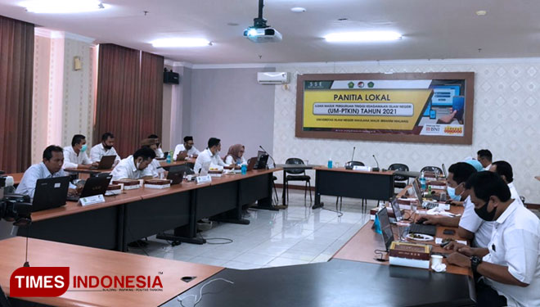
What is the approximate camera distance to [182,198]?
512 cm

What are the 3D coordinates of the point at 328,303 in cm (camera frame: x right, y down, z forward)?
(23, 60, 182)

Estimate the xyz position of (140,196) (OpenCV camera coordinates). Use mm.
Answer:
(-1202, 394, 4234)

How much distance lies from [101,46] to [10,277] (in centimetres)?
696

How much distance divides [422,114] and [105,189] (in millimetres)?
6445

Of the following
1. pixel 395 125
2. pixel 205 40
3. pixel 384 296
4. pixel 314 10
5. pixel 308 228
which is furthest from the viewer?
pixel 395 125

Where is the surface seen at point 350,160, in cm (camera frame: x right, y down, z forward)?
(163, 15, 926)

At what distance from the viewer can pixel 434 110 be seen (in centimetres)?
855

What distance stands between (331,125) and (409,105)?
1.58 metres

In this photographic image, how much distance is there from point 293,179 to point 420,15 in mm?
3775

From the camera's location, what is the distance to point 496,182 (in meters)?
2.37

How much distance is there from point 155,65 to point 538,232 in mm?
8283

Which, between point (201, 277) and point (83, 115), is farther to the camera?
point (83, 115)

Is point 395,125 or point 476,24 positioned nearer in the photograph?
point 476,24

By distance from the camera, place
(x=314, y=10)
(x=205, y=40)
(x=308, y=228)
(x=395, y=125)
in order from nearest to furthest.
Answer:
(x=314, y=10)
(x=308, y=228)
(x=205, y=40)
(x=395, y=125)

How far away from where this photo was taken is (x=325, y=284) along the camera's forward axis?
205cm

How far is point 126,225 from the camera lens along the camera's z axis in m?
4.15

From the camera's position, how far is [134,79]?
8867 mm

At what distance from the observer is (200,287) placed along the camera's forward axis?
75.5 inches

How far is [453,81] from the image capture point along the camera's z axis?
8.41 m

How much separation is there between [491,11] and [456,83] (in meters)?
3.49

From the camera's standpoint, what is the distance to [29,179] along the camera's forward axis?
159 inches

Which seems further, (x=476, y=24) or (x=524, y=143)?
(x=524, y=143)
